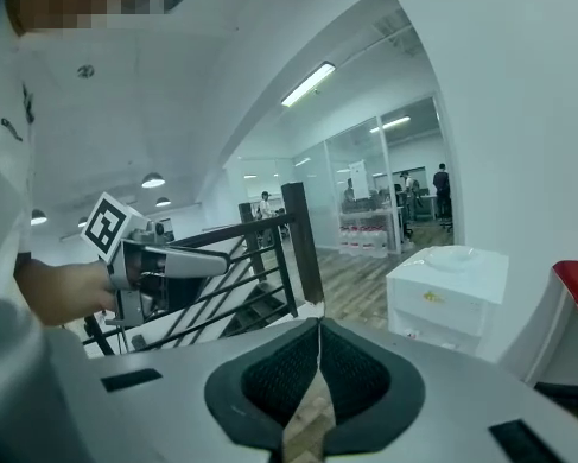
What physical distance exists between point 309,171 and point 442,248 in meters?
3.779

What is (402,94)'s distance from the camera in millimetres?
1937

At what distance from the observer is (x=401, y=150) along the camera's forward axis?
4.553m

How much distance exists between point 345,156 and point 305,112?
1.447m

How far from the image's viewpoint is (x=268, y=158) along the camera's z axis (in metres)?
3.966

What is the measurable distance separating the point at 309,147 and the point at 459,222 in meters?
3.231

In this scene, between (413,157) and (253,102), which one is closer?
(253,102)

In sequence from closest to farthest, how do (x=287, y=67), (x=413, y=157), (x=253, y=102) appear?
(x=287, y=67) → (x=253, y=102) → (x=413, y=157)

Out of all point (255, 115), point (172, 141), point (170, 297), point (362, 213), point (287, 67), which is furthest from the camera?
point (172, 141)

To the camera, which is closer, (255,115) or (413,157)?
(255,115)

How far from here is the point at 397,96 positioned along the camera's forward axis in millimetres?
2022

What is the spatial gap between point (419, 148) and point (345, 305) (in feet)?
17.031

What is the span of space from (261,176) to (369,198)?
247.8 cm

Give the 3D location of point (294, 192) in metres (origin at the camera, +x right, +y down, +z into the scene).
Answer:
(0.047, -0.329, 1.520)

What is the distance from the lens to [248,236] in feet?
9.067

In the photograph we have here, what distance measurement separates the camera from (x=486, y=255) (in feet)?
1.051

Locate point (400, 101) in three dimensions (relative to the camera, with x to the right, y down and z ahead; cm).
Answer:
(158.4, -197.9, 200.4)

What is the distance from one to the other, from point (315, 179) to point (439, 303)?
3789 mm

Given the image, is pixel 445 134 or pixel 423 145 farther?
pixel 423 145

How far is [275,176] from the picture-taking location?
4.269 m

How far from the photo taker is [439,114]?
5.334 feet

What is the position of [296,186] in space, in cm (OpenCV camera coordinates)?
(5.6, -38.4, 152.8)

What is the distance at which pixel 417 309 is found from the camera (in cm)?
36.6
